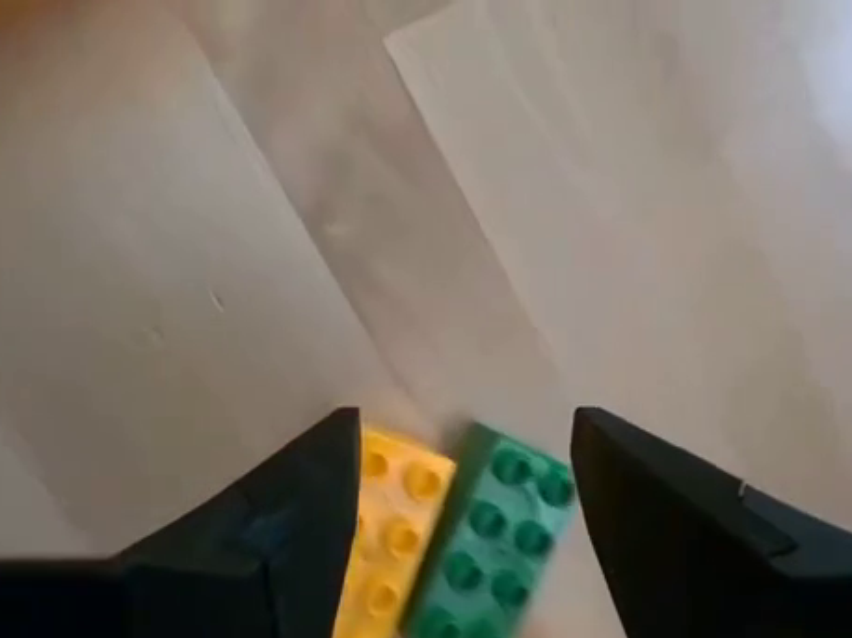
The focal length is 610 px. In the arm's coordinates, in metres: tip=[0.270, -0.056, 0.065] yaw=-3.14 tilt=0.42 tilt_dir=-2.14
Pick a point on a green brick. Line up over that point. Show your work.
Green brick: at (495, 540)
Going straight down, the gripper lands at: (393, 396)
Gap right in the image ≈ 0.026 m
Gap up in the image ≈ -0.039 m
Image right, in the arm's axes = (cos(yaw), sin(yaw)) = (cos(-3.14), sin(-3.14)) = (-1.000, -0.002)
Image up, in the arm's axes = (-sin(yaw), cos(yaw)) = (0.002, -1.000)
Move = gap right * image right + gap up * image up = 0.026 * (-1.000, -0.002) + (-0.039) * (0.002, -1.000) = (-0.026, 0.039) m
Goal = tip + move = (0.270, -0.056) + (-0.026, 0.039) = (0.244, -0.017) m
Length of the move = sqrt((-0.026)^2 + 0.039^2) = 0.047 m
Already lined up (within 0.02 m)? 0.047 >= 0.02, so no
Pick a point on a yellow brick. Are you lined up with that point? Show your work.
Yellow brick: at (380, 540)
Going straight down, the gripper lands at: (393, 396)
Gap right in the image ≈ -0.008 m
Gap up in the image ≈ -0.036 m
Image right, in the arm's axes = (cos(yaw), sin(yaw)) = (cos(-3.14), sin(-3.14)) = (-1.000, -0.002)
Image up, in the arm's axes = (-sin(yaw), cos(yaw)) = (0.002, -1.000)
Move = gap right * image right + gap up * image up = -0.008 * (-1.000, -0.002) + (-0.036) * (0.002, -1.000) = (0.008, 0.036) m
Goal = tip + move = (0.270, -0.056) + (0.008, 0.036) = (0.278, -0.020) m
Length of the move = sqrt(0.008^2 + 0.036^2) = 0.037 m
Lined up (within 0.02 m)? 0.037 >= 0.02, so no
